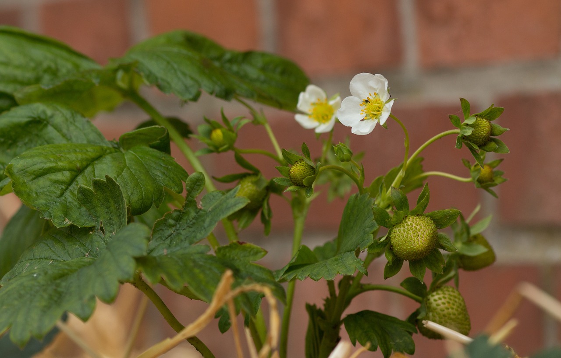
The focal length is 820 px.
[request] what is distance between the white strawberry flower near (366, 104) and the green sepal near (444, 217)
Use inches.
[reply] About 2in.
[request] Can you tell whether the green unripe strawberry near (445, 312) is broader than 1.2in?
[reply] No.
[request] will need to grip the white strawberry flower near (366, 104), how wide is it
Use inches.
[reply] About 1in.
